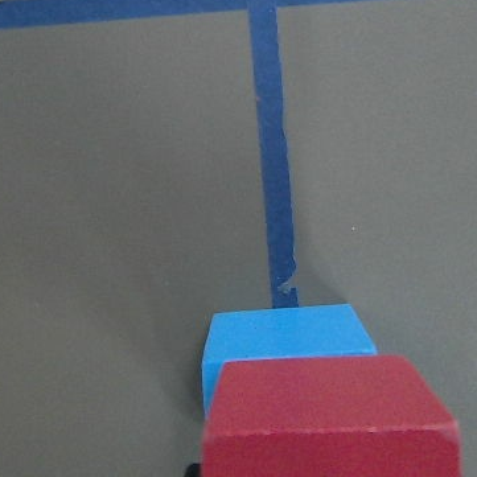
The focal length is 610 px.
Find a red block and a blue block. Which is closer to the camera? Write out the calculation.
Red block: pixel (349, 416), depth: about 12.9 cm
Blue block: pixel (328, 332), depth: about 18.9 cm
Comparison: 12.9 < 18.9
Closer to the camera: red block
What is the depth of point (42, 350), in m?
0.220
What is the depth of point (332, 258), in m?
0.222
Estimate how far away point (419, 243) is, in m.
0.223
